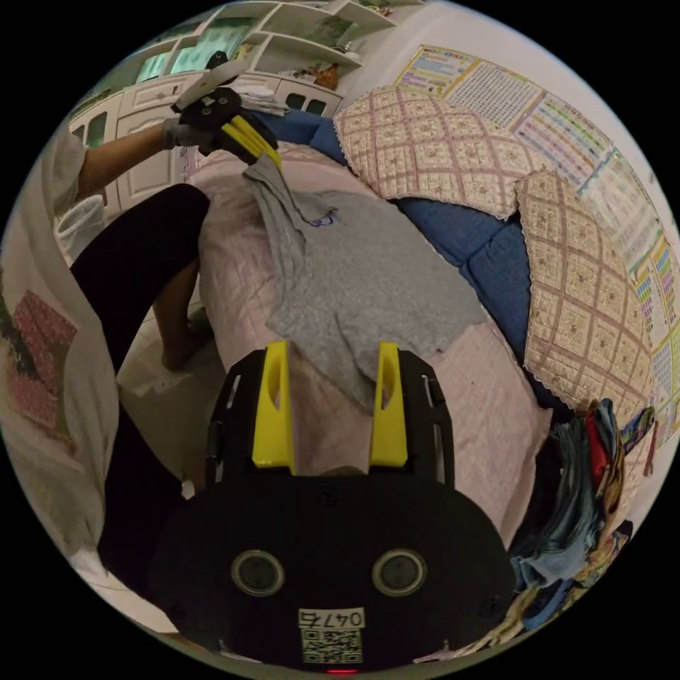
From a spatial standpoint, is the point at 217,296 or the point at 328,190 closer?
the point at 217,296

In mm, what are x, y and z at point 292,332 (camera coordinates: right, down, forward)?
(-67, -19, 250)

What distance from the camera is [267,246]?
0.973 ft

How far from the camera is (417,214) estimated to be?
615 millimetres

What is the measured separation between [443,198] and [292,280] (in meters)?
0.641

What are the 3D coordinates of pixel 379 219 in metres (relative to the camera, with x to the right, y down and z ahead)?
(0.102, -0.365, 0.501)

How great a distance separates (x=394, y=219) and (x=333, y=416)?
61.1cm

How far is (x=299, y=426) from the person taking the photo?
214 mm

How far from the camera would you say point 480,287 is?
1.885 ft

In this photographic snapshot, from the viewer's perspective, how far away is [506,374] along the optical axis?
0.448m

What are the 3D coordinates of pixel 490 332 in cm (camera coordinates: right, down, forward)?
(45.1, -4.4, 51.4)

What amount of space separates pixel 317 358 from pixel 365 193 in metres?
0.697

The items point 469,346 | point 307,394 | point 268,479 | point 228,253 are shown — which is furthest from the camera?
point 469,346

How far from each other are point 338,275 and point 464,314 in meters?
0.365

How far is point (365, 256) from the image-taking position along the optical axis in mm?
381

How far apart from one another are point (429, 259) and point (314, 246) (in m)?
0.370

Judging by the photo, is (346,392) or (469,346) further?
(469,346)

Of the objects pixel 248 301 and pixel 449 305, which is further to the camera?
pixel 449 305

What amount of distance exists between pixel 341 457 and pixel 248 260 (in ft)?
1.027

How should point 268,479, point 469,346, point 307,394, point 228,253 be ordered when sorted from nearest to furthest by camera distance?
point 268,479 → point 307,394 → point 228,253 → point 469,346

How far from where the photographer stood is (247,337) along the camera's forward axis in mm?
252

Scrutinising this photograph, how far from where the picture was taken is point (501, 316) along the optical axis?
543mm

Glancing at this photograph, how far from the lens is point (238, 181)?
1.161 ft
